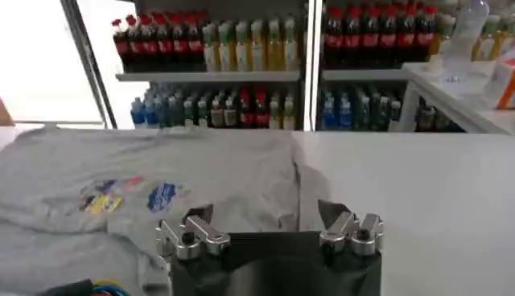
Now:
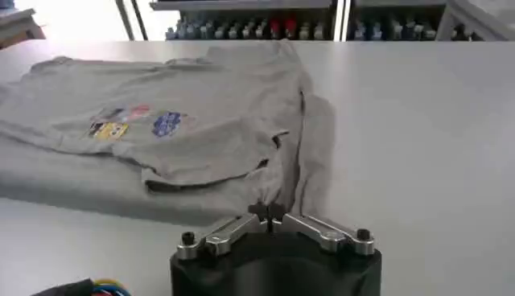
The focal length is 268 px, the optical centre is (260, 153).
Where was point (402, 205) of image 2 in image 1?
out of view
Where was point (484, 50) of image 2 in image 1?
[465, 144]
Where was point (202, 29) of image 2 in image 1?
[170, 99]
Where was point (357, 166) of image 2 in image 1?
out of view
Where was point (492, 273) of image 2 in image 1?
out of view
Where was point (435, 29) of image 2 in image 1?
[400, 101]
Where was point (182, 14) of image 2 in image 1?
[152, 84]
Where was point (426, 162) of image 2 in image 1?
out of view
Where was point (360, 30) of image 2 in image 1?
[329, 100]
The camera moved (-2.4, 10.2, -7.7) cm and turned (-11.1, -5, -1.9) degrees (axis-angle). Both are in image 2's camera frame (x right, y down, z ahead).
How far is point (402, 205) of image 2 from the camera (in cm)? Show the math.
Same point in image 1: out of view, so can't triangulate
Depth by eye ~ 24.4 cm
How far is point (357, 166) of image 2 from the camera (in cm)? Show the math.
Same point in image 1: out of view, so can't triangulate
Depth by eye ~ 28.6 cm
